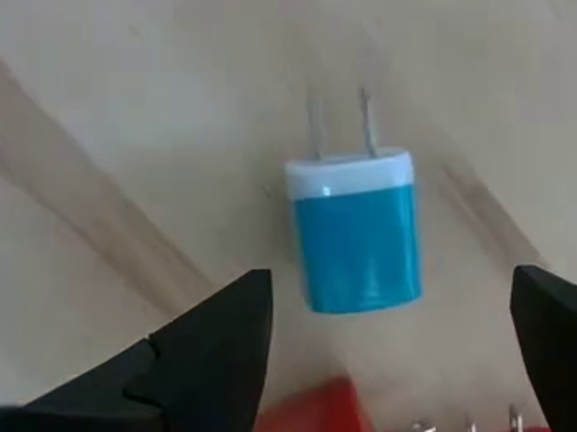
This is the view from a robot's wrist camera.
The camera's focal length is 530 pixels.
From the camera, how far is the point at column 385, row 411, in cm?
Around 15.9 centimeters.
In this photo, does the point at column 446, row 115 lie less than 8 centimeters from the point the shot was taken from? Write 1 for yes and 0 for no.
0
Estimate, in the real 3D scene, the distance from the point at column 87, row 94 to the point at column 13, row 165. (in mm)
Around 27 millimeters.
